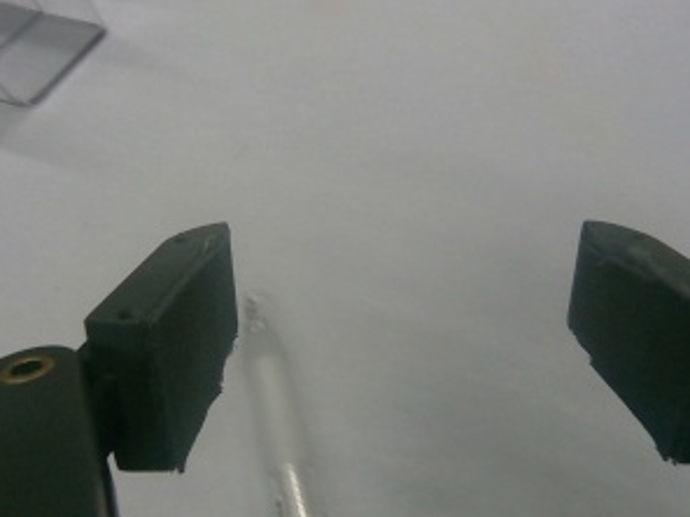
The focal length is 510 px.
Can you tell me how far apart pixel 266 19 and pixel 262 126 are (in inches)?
2.80

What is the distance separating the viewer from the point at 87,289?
0.17 meters

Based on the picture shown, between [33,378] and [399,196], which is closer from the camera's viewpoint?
[33,378]

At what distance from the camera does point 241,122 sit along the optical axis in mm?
207

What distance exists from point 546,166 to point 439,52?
0.245 feet

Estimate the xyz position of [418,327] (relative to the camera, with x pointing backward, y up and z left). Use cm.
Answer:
(-15.4, -2.1, -2.2)

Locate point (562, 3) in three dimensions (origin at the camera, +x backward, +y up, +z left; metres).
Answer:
(-0.226, 0.117, -0.100)

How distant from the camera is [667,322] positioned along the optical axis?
7.3 centimetres

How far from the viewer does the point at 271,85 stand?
0.711 ft

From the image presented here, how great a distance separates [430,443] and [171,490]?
70 mm

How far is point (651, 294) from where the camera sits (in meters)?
0.08

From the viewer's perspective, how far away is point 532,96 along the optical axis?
19.8cm

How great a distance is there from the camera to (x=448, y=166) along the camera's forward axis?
0.18 m

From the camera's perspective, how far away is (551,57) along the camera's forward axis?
0.21 meters

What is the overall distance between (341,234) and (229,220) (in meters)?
0.04

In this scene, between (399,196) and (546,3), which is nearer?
(399,196)

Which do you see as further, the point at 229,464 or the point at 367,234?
the point at 367,234
